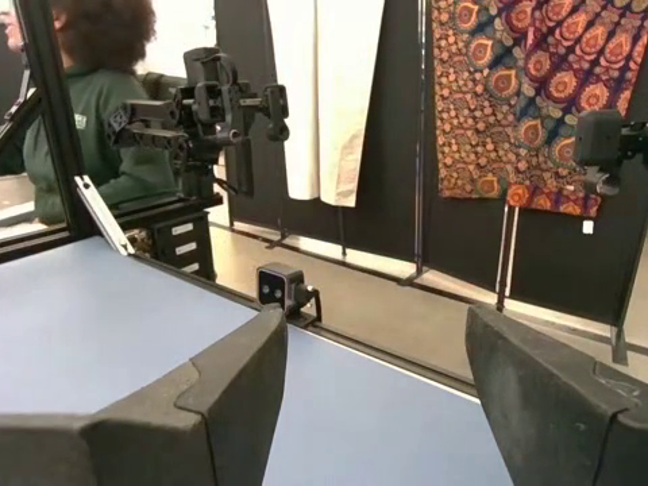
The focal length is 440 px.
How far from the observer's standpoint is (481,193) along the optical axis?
1819 millimetres

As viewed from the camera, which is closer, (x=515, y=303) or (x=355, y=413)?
(x=355, y=413)

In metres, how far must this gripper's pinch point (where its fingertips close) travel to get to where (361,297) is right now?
2.042

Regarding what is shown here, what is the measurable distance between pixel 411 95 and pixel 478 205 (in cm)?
56.5

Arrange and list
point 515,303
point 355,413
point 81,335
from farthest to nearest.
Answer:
1. point 515,303
2. point 81,335
3. point 355,413

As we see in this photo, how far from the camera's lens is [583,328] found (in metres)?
1.704

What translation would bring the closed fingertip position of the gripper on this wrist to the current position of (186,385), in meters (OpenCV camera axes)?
(-0.034, 0.001, -0.043)

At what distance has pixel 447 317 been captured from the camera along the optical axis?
193.6 cm

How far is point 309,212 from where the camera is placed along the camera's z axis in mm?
2626

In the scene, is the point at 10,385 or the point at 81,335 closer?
the point at 10,385

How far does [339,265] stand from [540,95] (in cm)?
134.8

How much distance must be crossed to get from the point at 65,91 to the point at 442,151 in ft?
4.979

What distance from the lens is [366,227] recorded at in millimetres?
2304

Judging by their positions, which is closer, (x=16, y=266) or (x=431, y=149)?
(x=16, y=266)

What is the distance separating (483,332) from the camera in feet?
0.309

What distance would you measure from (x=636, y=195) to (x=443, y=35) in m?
0.937

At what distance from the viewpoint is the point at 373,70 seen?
1995mm

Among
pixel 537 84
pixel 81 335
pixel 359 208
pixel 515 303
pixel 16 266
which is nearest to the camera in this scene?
pixel 81 335

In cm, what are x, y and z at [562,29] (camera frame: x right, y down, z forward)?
(82.7, -74.2, 148.1)

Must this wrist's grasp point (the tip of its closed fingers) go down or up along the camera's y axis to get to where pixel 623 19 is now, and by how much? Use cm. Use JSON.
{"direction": "up", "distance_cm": 74.4}

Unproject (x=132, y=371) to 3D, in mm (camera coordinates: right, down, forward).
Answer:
(-165, 112, 382)

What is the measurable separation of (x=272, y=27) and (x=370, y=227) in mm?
1167

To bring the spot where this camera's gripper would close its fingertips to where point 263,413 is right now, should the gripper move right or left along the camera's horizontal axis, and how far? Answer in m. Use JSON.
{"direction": "left", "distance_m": 0.025}

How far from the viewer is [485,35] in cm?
163.8

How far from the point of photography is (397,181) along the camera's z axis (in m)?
2.086

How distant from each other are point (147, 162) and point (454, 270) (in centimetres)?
155.0

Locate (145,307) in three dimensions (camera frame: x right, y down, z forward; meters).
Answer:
(-0.198, 0.071, 0.491)
